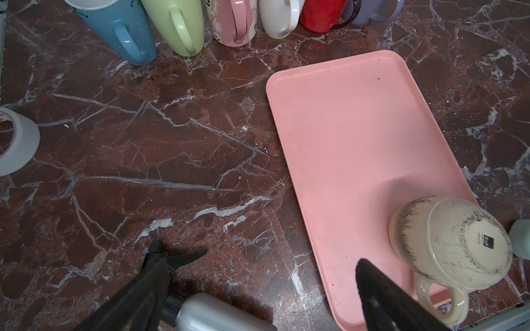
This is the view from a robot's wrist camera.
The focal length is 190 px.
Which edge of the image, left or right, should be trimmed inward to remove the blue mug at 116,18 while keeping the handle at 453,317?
left
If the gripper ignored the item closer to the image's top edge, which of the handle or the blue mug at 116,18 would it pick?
the handle
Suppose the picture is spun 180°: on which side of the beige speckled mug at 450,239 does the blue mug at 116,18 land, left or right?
right
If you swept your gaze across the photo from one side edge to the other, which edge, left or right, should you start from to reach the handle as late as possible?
left
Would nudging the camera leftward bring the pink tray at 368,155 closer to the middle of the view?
no
